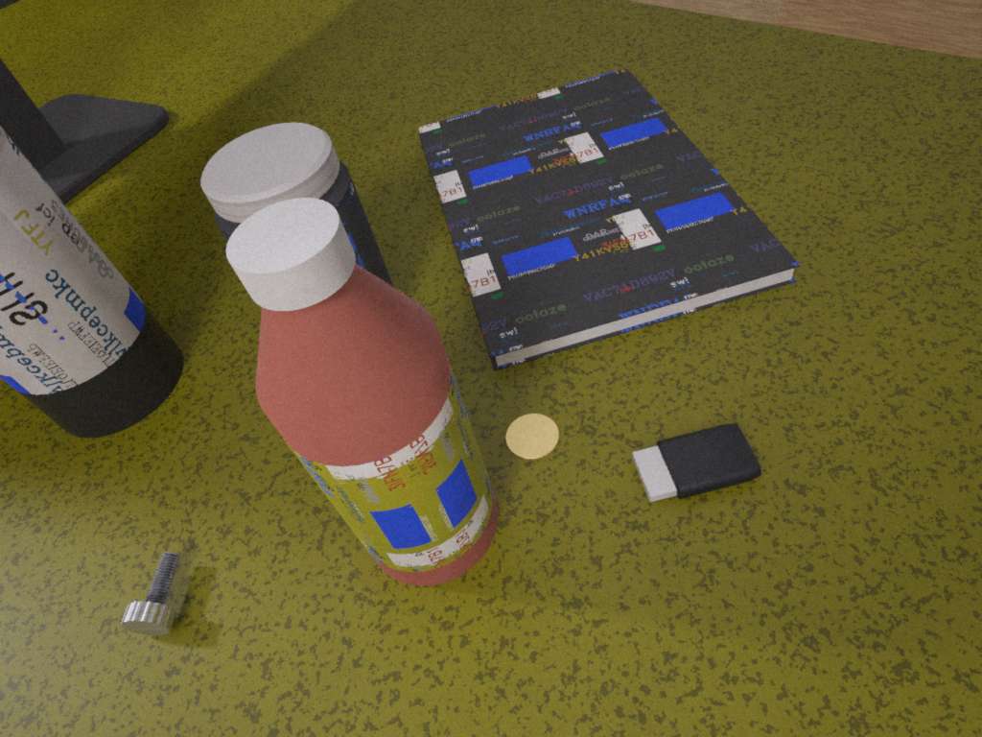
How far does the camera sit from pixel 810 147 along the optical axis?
1.347ft

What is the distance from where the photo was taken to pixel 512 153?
0.443 meters

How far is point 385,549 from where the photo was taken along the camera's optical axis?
0.799ft

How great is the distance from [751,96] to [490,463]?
0.339 metres

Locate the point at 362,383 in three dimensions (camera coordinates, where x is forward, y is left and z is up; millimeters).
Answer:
(180, 36, -4)

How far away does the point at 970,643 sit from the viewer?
0.731 feet

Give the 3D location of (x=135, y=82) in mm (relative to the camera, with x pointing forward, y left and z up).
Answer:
(667, 367, 295)

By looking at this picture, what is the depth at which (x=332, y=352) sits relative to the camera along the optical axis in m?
0.175

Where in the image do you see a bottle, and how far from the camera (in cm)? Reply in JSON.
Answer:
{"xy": [364, 394], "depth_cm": 18.1}

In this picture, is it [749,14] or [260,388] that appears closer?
[260,388]

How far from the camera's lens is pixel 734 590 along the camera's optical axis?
24.7 cm

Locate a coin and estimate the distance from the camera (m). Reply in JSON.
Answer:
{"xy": [532, 437], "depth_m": 0.305}

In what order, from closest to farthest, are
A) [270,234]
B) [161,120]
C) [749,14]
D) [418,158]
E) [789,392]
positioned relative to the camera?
1. [270,234]
2. [789,392]
3. [418,158]
4. [161,120]
5. [749,14]

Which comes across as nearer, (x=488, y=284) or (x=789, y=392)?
(x=789, y=392)

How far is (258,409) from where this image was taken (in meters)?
0.348

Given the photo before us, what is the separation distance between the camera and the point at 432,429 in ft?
0.663

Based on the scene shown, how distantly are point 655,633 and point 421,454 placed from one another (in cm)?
11.7

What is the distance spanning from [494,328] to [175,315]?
0.216 m

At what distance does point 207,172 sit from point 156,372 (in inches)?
4.85
